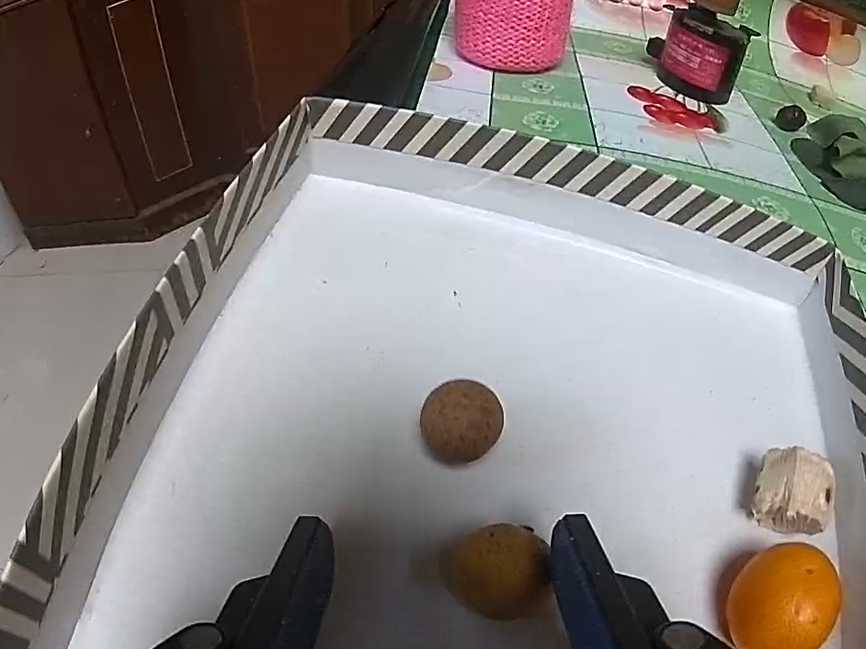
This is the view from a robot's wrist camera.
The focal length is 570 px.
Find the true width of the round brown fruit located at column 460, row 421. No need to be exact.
22 millimetres
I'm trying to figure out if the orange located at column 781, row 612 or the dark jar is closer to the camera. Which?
The orange
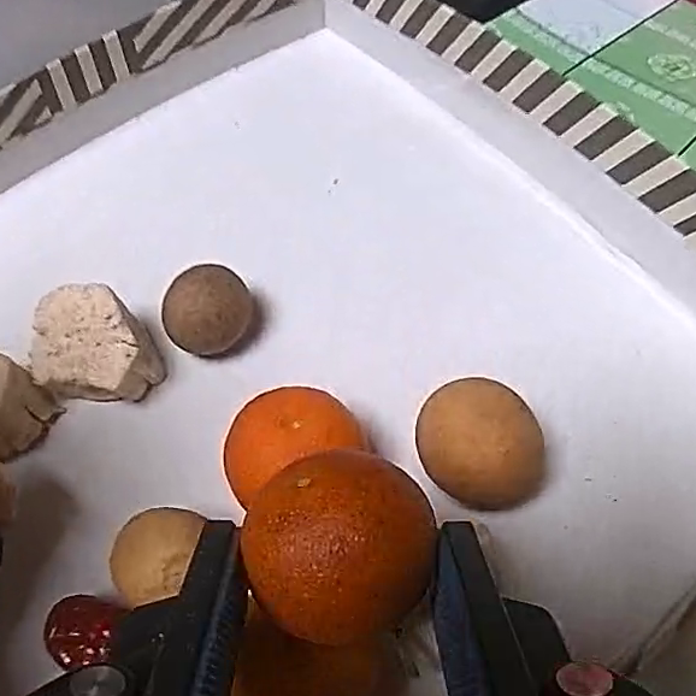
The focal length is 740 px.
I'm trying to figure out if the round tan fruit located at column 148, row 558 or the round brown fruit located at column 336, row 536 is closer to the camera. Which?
The round brown fruit
